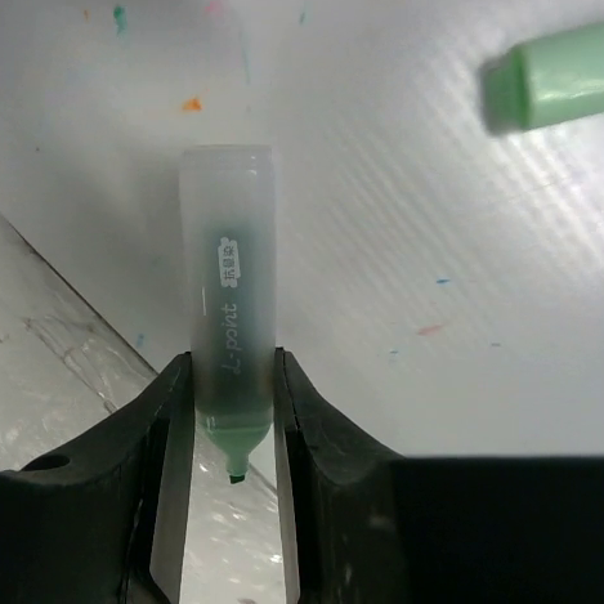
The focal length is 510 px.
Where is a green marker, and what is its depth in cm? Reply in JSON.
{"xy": [227, 182], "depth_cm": 12.3}
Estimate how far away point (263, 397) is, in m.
0.14
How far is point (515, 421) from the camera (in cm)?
18.1
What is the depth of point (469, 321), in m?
0.17
